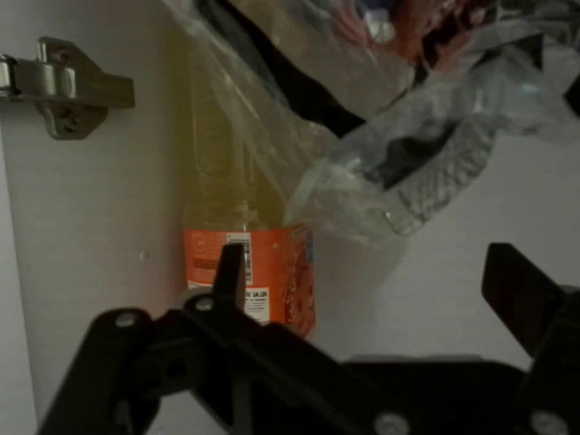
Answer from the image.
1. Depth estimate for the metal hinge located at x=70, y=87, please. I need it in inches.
8.2
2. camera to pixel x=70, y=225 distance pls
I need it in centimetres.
23.5
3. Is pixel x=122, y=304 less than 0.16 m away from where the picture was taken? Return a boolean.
false
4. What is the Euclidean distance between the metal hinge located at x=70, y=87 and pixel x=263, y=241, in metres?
0.130
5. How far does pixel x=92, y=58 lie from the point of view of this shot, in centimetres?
23.5
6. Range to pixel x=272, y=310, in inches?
10.8
